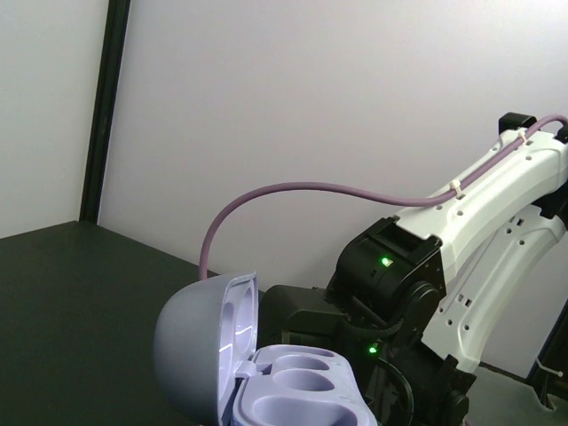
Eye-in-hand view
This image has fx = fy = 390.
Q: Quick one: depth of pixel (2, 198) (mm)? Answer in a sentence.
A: The distance from the camera to pixel (2, 198) is 705 millimetres.
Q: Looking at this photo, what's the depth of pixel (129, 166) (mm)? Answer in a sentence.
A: Along the camera's viewing axis, pixel (129, 166) is 857 millimetres out.
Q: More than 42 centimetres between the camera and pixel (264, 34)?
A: yep
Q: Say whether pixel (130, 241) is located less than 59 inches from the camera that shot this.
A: yep
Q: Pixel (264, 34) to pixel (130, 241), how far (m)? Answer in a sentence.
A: The direct distance between pixel (264, 34) and pixel (130, 241) works out to 0.512 metres.
